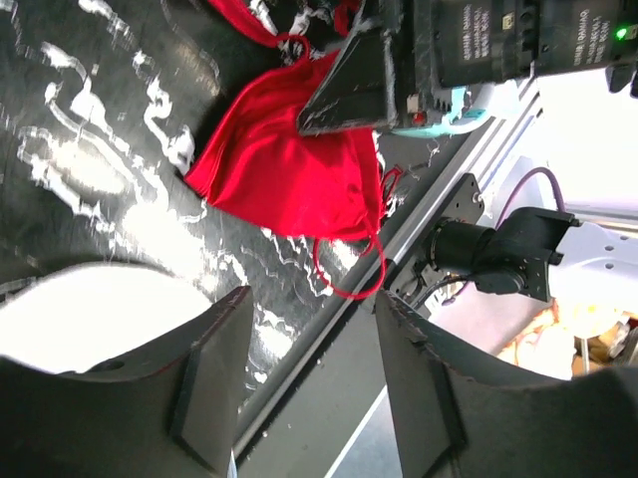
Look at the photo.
Query: Gripper pointing at the bag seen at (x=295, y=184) with under 30 mm of offset from its axis?
Result: nope
Query: What is the projected distance from the fingertips to the bag along the approach direction? Roughly is fine.
Result: 132 mm
